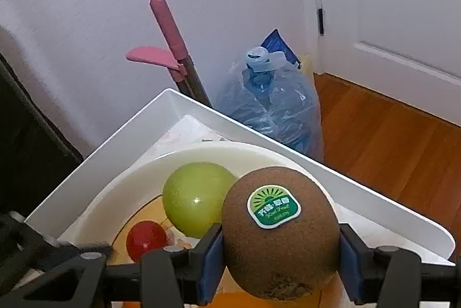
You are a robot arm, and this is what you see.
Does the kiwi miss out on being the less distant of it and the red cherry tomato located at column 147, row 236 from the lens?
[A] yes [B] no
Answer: B
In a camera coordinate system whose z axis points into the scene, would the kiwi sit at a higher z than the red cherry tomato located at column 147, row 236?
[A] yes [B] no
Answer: B
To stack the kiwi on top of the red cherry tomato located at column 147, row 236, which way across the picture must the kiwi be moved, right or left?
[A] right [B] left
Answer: B
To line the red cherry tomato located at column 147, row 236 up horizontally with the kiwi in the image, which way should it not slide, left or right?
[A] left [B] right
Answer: A
